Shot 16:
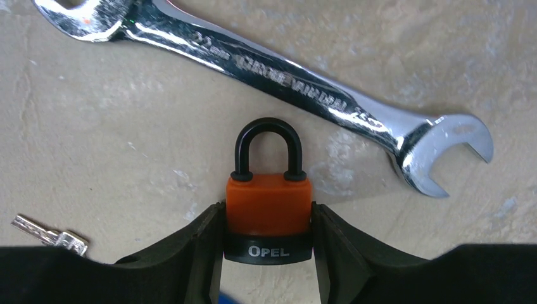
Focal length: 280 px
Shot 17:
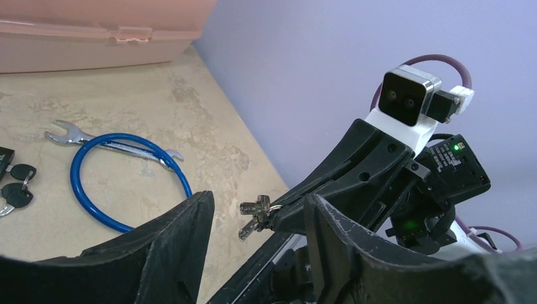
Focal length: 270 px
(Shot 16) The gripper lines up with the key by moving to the left.
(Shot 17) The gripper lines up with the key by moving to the left.
